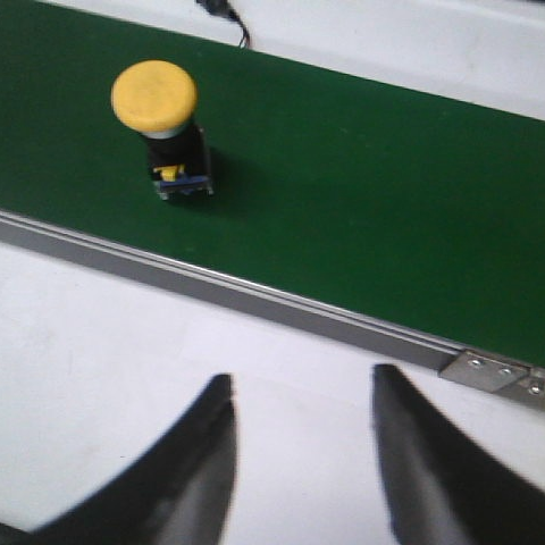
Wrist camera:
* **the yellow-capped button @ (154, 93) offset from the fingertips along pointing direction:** 6.0in
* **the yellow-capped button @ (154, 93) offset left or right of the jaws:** left: 2.6in
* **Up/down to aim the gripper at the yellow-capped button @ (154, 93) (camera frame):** up
